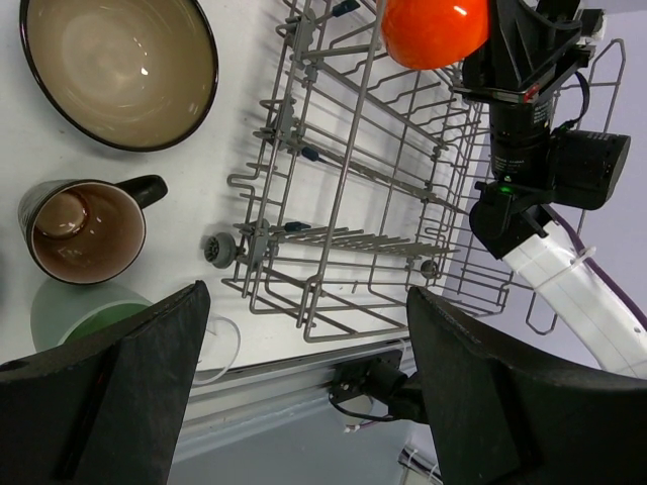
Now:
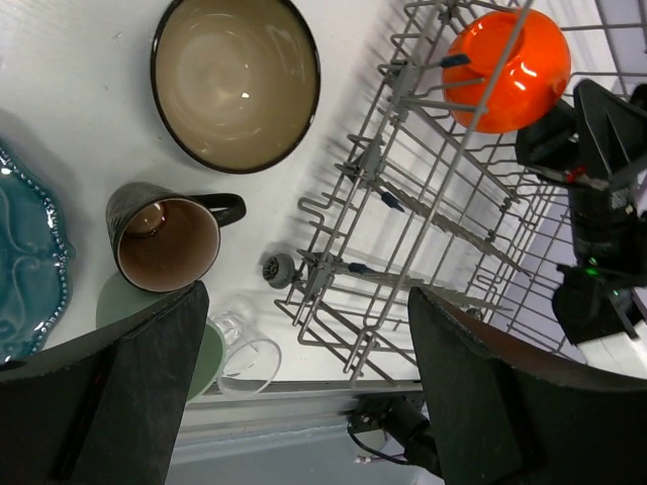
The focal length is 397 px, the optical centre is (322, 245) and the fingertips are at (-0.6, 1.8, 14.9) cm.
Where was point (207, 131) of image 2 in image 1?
[112, 115]
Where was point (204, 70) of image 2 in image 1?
[93, 54]
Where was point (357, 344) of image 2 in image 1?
[304, 297]
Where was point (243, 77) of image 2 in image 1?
[137, 54]
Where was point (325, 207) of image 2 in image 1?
[253, 178]
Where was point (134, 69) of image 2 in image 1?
[13, 61]
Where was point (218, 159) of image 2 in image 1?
[129, 139]
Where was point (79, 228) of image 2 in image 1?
out of view
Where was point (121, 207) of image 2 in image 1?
[29, 204]
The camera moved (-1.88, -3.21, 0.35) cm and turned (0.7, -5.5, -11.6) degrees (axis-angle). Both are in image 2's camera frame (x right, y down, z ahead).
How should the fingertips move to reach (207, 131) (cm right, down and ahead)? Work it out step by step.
Same point in image 1: (112, 115)
Lens distortion: small
Corrected for the turn = (112, 115) rotated by (-0.7, 5.5, 11.6) degrees = (187, 92)
Disparity in y = 92 − 131 = -39 px
Pixels from centre = 92 − 245 = -153 px
Depth = (focal length × move down − pixels from centre × move ahead) ÷ disparity = (397 × (-3.21) − (-153) × 0.35) ÷ (-39) = (-1274.37 − (-53.55)) ÷ (-39) = -1220.82 ÷ (-39) = 31.3 cm
Right of the camera = (x − centre x) × depth ÷ focal length = (207 − 322) × 31.3 ÷ 397 = -9.1 cm
Down from the camera = (y − centre y) × depth ÷ focal length = (131 − 245) × 31.3 ÷ 397 = -9.0 cm
Offset = (right, down, depth) − fingertips = (-9.1, -9.0, 31.3) − (-0.6, 1.8, 14.9) = (-8.5, -10.8, 16.4) cm
Between the fingers? no
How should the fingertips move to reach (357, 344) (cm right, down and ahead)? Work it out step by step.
Same point in image 1: (304, 297)
Lens distortion: small
Corrected for the turn = (304, 297) rotated by (-0.7, 5.5, 11.6) degrees = (331, 301)
Disparity in y = 301 − 344 = -43 px
Pixels from centre = 301 − 245 = 56 px
Depth = (focal length × move down − pixels from centre × move ahead) ÷ disparity = (397 × (-3.21) − 56 × 0.35) ÷ (-43) = (-1274.37 − 19.6) ÷ (-43) = -1293.97 ÷ (-43) = 30.1 cm
Right of the camera = (x − centre x) × depth ÷ focal length = (357 − 322) × 30.1 ÷ 397 = 2.7 cm
Down from the camera = (y − centre y) × depth ÷ focal length = (344 − 245) × 30.1 ÷ 397 = 7.5 cm
Offset = (right, down, depth) − fingertips = (2.7, 7.5, 30.1) − (-0.6, 1.8, 14.9) = (3.3, 5.7, 15.2) cm
Between the fingers? no
